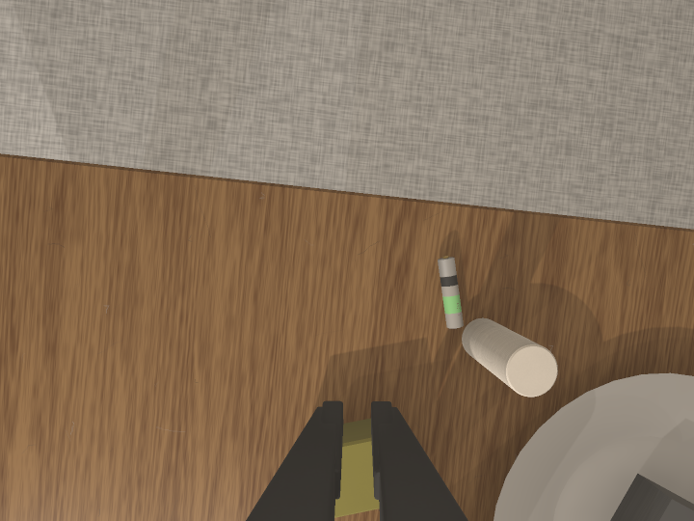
Say whether the cylinder at (511,357) is located less than 0.5 m from the camera that shot this. Reply YES or NO. YES
Say whether the battery at (450,292) is located less than 0.6 m from the camera that shot this. Reply YES or NO. YES
Say whether pixel (427,84) is located less than 2 m from the camera that shot this. Reply YES or NO. YES
Say whether pixel (605,356) is located less than 0.24 m from the camera that shot this. Reply YES or NO. NO
Say whether pixel (121,126) is located less than 0.6 m from the camera that shot this. Reply YES or NO. NO
Say whether pixel (604,14) is located less than 0.7 m from the camera that shot this. Reply YES or NO. NO
depth from camera for pixel (390,142) About 1.09 m
If I drew a straight line from the battery at (450,292) to the cylinder at (511,357), how long would it be? About 0.07 m
